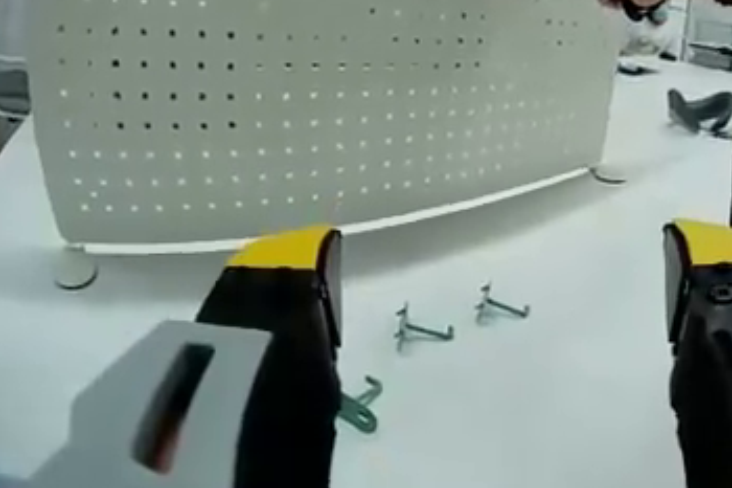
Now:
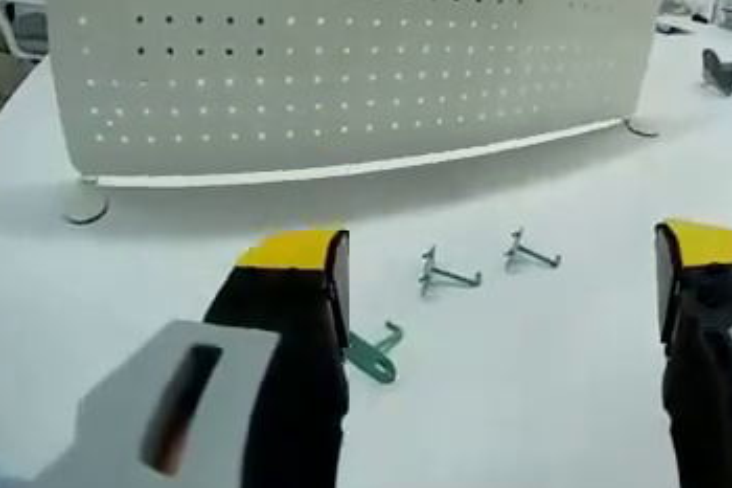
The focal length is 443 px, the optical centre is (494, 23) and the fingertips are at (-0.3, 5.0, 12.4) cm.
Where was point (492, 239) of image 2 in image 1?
[462, 294]
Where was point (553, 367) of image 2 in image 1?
[527, 411]
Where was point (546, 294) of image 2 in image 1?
[518, 343]
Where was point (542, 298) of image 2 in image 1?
[514, 348]
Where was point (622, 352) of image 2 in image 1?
[600, 395]
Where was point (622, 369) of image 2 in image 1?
[601, 411]
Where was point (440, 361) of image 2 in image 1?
[419, 411]
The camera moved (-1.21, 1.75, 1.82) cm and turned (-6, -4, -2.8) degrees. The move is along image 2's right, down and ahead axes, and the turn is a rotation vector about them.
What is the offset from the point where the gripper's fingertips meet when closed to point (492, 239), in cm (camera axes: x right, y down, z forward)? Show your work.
Match in image 1: (462, 294)
Lens distortion: too large to triangulate
Depth ≈ 33.9 cm
Right of the camera ≈ -0.2 cm
Down from the camera ≈ 18.1 cm
From the fingertips = (right, down, depth) - fingertips = (-0.2, 18.1, 33.9) - (-0.3, 5.0, 12.4) = (0.1, 13.1, 21.5) cm
Would closing now pinch that exact spot? no
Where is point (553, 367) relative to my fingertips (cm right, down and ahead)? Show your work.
Match in image 1: (527, 411)
Lens distortion: too large to triangulate
Depth ≈ 21.2 cm
Right of the camera ≈ 3.6 cm
Down from the camera ≈ 21.3 cm
From the fingertips = (right, down, depth) - fingertips = (3.6, 21.3, 21.2) - (-0.3, 5.0, 12.4) = (3.9, 16.3, 8.8) cm
Would closing now pinch that exact spot? no
